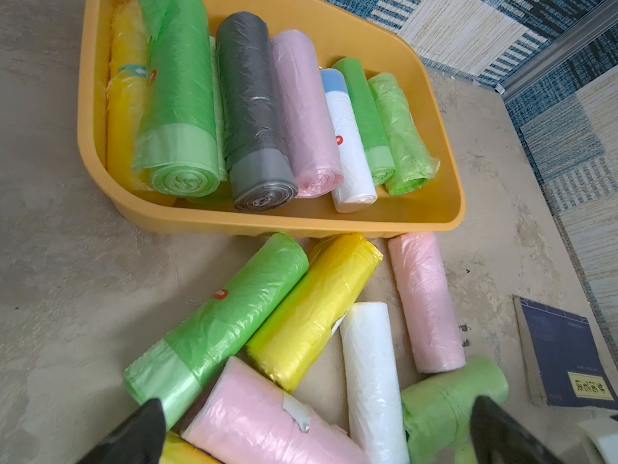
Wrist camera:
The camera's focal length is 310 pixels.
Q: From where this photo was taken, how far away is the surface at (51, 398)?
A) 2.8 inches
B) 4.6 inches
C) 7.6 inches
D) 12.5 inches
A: C
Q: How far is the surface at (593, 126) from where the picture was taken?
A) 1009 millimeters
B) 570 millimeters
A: B
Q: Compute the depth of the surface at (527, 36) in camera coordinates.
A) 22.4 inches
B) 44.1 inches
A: A
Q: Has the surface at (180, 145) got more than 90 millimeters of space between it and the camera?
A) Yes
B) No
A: A
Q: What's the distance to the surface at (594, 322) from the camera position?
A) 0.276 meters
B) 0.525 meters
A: B
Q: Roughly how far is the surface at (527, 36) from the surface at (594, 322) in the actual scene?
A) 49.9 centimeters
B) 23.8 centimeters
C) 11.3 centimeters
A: A
